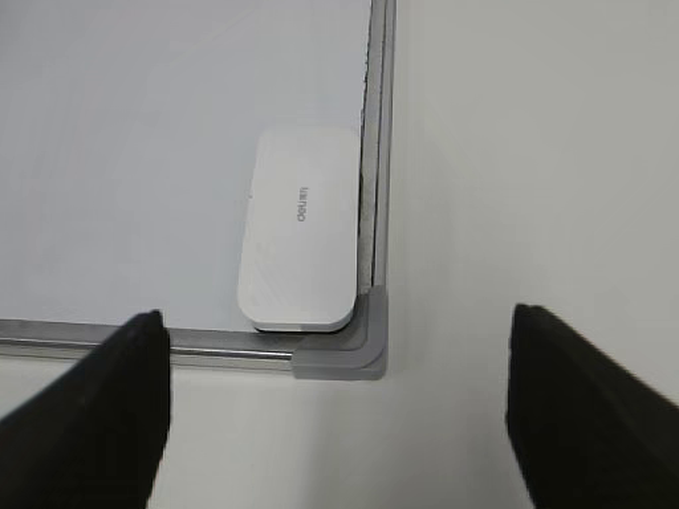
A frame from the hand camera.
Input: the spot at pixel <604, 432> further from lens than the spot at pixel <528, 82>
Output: No.
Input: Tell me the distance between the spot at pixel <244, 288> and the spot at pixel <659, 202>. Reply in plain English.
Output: Approximately 25.1cm.
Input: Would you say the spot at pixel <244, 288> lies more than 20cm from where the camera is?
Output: Yes.
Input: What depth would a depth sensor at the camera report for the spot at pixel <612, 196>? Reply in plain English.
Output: It's about 39.4cm away.
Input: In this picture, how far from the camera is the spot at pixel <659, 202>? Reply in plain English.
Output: Close to 39.0cm.
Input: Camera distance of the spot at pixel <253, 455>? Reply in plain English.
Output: That's 32.0cm.
